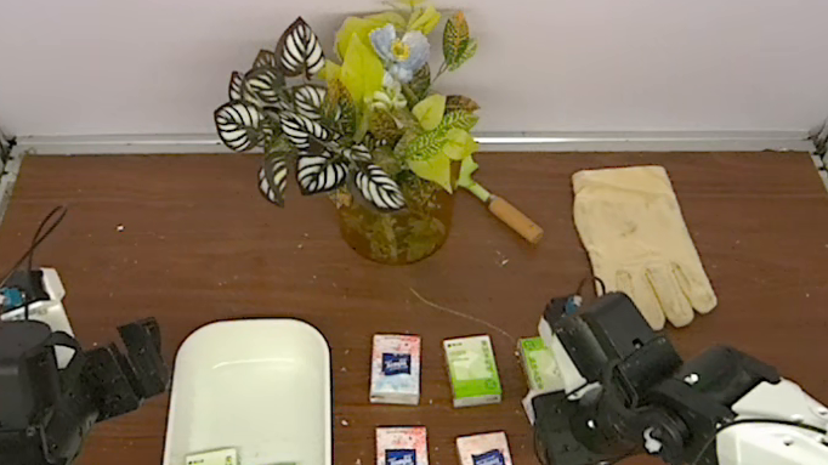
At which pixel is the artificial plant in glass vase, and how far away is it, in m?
(368, 119), 0.945 m
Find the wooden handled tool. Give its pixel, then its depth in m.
(516, 222), 1.129 m
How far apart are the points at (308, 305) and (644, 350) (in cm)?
51.2
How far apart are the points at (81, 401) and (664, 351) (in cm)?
46.0
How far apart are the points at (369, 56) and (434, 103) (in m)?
0.10
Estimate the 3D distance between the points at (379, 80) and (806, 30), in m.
0.58
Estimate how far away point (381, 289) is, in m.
1.10
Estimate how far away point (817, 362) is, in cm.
101.4
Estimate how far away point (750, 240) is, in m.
1.13
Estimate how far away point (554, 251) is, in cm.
112.3
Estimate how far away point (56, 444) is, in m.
0.66
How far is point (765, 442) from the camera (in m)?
0.55
